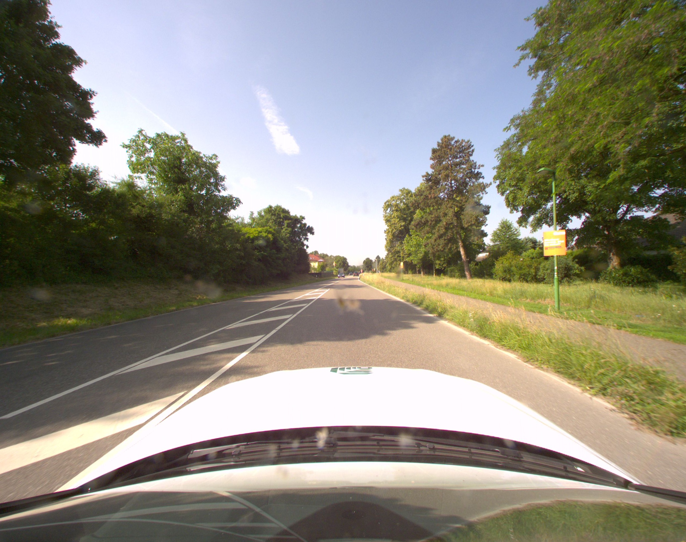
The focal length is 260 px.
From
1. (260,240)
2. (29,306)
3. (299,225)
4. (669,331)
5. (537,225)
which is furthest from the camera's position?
(299,225)

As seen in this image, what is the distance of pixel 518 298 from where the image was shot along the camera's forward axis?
1216 centimetres

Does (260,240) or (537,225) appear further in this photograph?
(260,240)

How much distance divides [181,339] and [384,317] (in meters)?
5.72

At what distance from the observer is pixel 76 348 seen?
18.9 ft

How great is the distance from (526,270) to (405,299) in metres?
13.6

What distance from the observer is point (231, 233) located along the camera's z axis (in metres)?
22.6

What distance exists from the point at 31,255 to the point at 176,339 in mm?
11624

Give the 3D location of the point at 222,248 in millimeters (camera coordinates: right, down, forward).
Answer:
(-10331, -1753, 21241)

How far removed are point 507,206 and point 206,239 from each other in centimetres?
2861

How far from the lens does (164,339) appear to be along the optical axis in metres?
6.21

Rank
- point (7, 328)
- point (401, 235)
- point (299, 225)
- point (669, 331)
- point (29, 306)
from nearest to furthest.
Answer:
1. point (669, 331)
2. point (7, 328)
3. point (29, 306)
4. point (299, 225)
5. point (401, 235)

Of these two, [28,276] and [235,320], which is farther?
[28,276]

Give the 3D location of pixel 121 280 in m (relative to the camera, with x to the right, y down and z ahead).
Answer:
(-12.93, 0.64, 14.64)

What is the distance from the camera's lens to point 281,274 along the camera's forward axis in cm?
3801

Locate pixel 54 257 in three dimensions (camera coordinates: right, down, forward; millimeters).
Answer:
(-13392, -531, 11709)

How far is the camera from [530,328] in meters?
4.72

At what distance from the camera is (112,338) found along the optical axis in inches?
265

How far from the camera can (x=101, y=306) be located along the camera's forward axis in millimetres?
11461

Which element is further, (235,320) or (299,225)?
(299,225)

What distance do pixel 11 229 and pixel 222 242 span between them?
11892mm

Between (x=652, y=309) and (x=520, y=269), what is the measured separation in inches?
611

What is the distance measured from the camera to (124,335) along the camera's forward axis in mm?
6849
